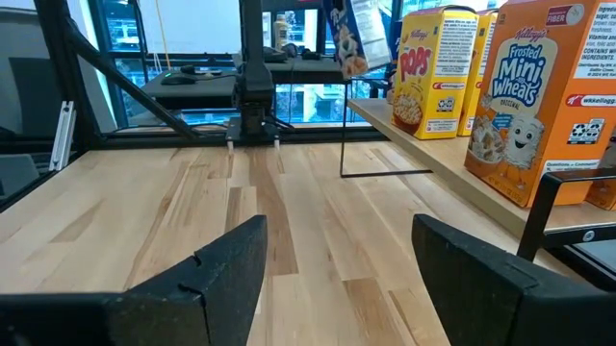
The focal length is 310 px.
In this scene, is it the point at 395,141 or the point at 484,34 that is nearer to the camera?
the point at 484,34

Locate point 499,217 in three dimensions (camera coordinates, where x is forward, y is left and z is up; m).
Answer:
(0.206, -0.123, -0.030)

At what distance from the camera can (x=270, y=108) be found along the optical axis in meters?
0.74

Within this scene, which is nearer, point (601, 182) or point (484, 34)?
point (601, 182)

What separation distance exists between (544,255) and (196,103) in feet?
3.29

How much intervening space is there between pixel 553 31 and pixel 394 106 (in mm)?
204

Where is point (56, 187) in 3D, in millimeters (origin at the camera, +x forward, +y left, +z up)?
(519, 433, -25)

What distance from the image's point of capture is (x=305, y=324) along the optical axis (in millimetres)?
287

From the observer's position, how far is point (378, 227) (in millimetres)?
442

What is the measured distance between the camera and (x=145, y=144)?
2.329 feet

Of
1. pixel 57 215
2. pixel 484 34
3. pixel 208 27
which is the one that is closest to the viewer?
pixel 484 34

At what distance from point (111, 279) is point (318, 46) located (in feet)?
4.82

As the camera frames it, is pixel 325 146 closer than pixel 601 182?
No

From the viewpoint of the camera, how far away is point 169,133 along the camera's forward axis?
75.4 centimetres

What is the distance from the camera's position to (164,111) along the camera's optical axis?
2.277 ft

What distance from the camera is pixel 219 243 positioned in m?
0.08

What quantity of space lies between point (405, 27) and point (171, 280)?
1.158ft

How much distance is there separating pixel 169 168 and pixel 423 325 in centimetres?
51.8

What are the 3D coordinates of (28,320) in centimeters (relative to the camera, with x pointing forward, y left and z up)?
(3.6, 3.3, -1.7)

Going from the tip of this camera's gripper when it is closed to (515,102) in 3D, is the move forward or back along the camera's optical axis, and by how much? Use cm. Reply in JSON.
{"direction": "forward", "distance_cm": 9.2}

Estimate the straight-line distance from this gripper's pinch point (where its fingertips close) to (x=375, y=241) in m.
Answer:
0.32

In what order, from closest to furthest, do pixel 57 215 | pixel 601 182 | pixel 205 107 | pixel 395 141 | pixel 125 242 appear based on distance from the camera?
1. pixel 601 182
2. pixel 395 141
3. pixel 125 242
4. pixel 57 215
5. pixel 205 107

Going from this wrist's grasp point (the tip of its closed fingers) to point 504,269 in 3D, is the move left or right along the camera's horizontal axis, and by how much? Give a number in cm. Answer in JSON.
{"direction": "right", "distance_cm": 3.0}

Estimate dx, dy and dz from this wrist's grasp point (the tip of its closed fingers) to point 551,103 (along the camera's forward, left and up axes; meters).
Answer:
(0.066, -0.124, 0.058)

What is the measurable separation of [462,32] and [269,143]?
53.2 cm

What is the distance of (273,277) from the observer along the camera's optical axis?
34.3 centimetres

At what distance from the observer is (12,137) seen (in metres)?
0.68
